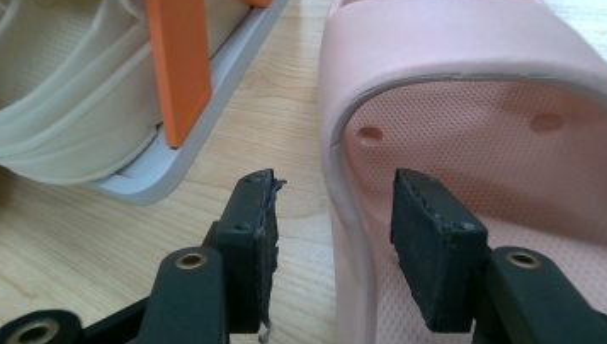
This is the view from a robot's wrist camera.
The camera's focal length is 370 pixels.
[request] What's the distance to pixel column 320, row 307 from the camera position?
[reply] 14.3cm
[request] What's the distance to pixel column 174, row 43 from the camera position?
[reply] 17.0cm
[request] What's the distance to pixel column 2, row 70 from the camera position?
[reply] 19.1cm
[request] What's the distance to pixel column 415, row 206 from the camera position?
[reply] 8.6cm
